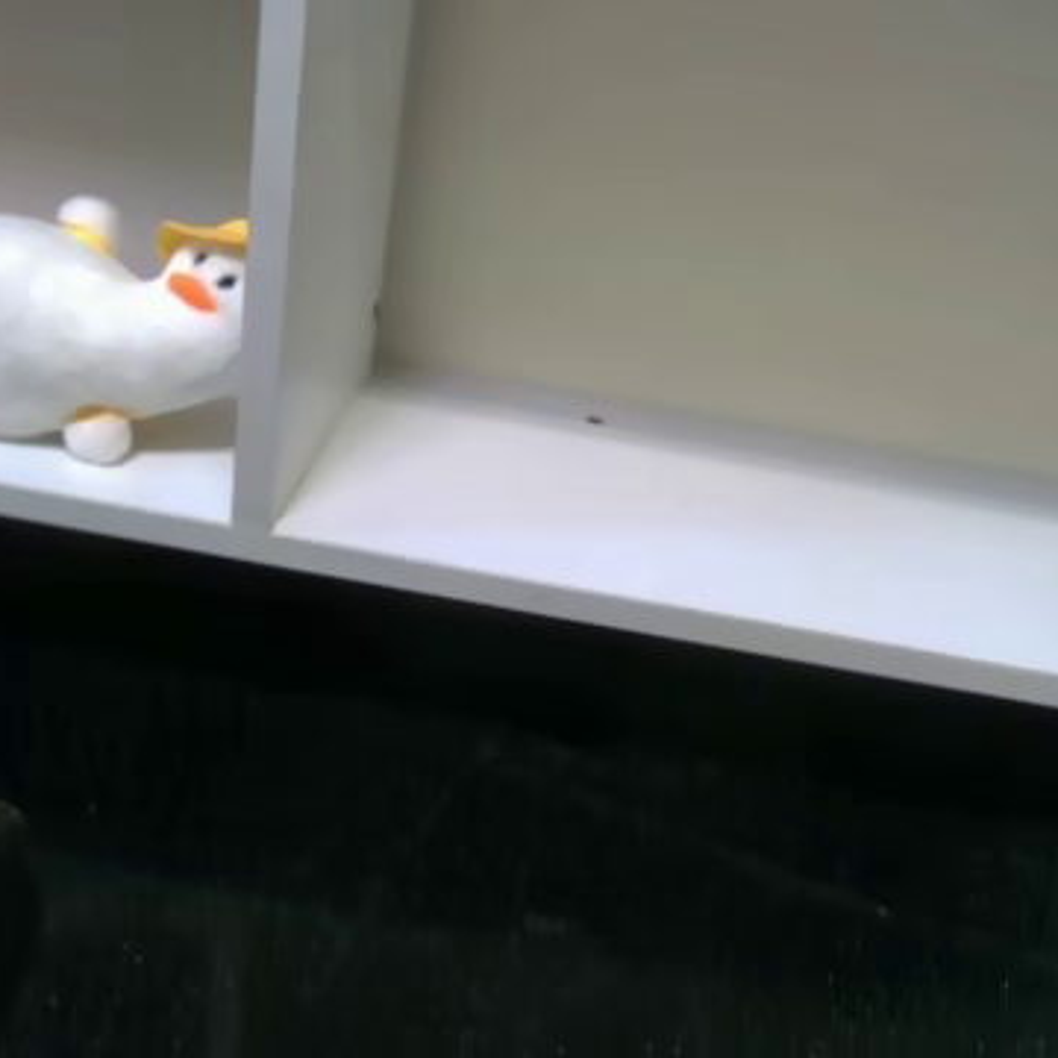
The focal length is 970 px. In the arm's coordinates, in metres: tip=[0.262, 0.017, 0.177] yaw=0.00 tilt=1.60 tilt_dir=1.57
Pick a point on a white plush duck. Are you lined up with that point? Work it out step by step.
White plush duck: pixel (51, 348)
Going straight down, the gripper lands: below the picture
Offset right in the picture ≈ -0.145 m
Offset up in the picture ≈ 0.230 m
Picture right, in the arm's axes = (cos(yaw), sin(yaw)) = (cos(0.00), sin(0.00)) = (1.000, 0.000)
Picture up, in the arm's axes = (-sin(yaw), cos(yaw)) = (0.000, 1.000)
Move = offset right * picture right + offset up * picture up = -0.145 * (1.000, 0.000) + 0.230 * (0.000, 1.000) = (-0.145, 0.230) m
Goal = tip + move = (0.262, 0.017) + (-0.145, 0.230) = (0.117, 0.247) m
Length of the move = sqrt((-0.145)^2 + 0.230^2) = 0.272 m
Lined up (within 0.02 m)? 0.272 >= 0.02, so no
